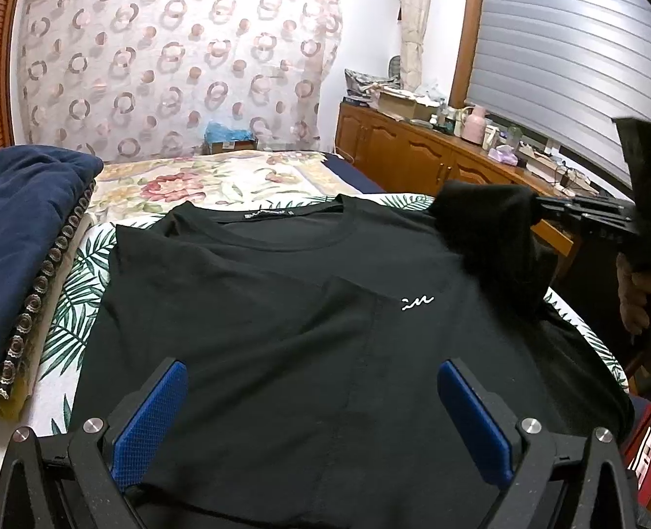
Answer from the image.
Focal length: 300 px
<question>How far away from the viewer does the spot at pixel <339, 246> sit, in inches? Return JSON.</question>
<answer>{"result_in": 12.5}</answer>
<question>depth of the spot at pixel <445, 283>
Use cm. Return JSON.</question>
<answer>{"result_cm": 29.4}</answer>
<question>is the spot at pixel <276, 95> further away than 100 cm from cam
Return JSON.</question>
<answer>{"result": true}</answer>
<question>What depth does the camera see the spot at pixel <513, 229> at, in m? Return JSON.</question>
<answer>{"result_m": 0.284}</answer>
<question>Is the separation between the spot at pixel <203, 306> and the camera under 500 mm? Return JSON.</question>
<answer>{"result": true}</answer>
